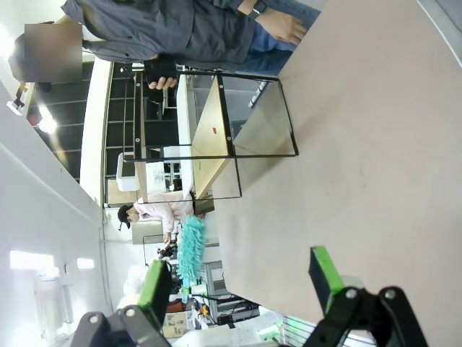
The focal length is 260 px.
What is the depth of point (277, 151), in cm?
64.7
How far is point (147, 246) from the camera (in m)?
5.43
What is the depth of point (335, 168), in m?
0.44
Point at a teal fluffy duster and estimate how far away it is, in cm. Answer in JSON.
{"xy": [191, 246], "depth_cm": 93.2}
